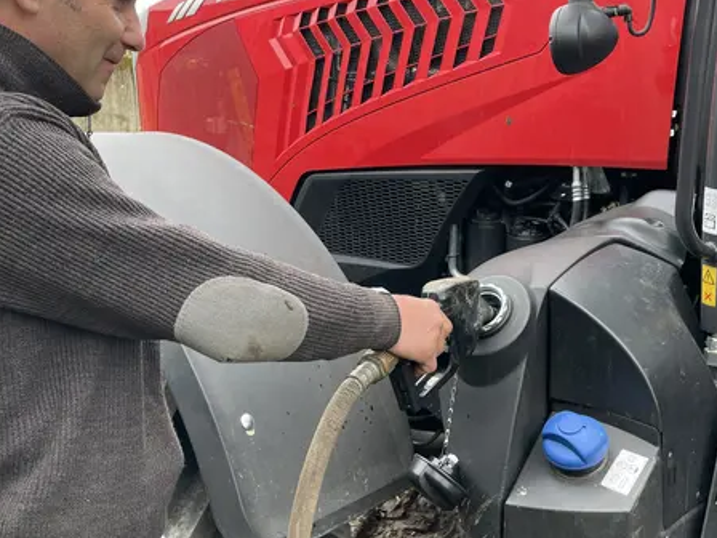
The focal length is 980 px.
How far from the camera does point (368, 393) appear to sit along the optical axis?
73.0 inches

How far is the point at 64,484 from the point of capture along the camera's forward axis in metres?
1.20

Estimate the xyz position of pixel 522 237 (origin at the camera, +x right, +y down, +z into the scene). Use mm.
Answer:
(426, -81, 2557)

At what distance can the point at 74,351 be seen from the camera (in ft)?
3.97

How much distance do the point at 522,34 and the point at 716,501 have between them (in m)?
1.20

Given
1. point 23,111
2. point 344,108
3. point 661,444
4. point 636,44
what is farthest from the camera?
point 344,108

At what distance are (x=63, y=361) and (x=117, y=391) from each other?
0.09 m

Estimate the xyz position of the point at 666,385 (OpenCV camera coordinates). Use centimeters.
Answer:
(53, 20, 169)

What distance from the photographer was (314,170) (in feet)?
9.26

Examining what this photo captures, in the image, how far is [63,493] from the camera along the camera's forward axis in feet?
3.94

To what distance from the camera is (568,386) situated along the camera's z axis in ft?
5.79

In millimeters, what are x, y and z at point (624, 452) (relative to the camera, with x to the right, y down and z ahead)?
(457, 315, 1686)

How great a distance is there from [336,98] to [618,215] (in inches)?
36.8

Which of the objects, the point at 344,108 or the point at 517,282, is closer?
the point at 517,282

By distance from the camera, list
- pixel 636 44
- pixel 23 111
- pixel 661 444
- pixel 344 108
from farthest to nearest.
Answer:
pixel 344 108 > pixel 636 44 > pixel 661 444 > pixel 23 111

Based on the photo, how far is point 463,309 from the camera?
1.63 m

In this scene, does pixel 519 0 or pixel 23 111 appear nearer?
pixel 23 111

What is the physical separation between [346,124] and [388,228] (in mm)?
312

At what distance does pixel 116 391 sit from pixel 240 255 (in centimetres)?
24

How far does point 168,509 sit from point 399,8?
1.47 m

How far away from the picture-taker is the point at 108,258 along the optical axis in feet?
3.73

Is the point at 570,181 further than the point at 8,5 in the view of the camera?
Yes

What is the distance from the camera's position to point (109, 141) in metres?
2.04
